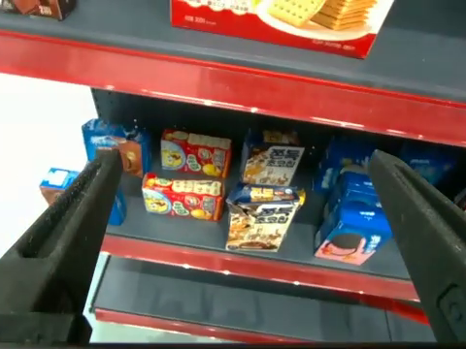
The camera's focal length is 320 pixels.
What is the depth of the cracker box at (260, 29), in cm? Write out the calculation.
True size ≈ 16.3 cm
Endpoints: (195, 29), (379, 29)
Apparent size = 379 - 195 = 184 px
Distance from the camera = focal length × true size / apparent size = 320 × 16.3 / 184 = 28.3 cm
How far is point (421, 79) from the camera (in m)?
0.288
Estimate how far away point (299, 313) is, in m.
0.877
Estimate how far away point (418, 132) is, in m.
0.287
